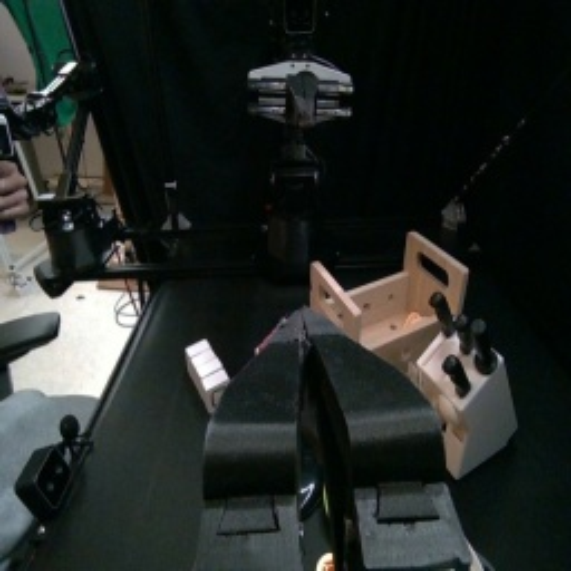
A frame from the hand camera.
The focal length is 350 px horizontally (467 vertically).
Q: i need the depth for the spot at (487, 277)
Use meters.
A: Roughly 0.783 m.
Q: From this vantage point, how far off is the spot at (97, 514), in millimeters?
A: 411 mm, roughly.
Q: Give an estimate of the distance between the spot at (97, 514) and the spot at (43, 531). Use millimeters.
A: Roughly 57 mm.
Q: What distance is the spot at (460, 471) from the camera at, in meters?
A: Depth: 0.429 m.
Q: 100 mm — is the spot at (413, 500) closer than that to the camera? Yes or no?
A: yes
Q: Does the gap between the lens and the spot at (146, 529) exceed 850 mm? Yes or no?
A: no
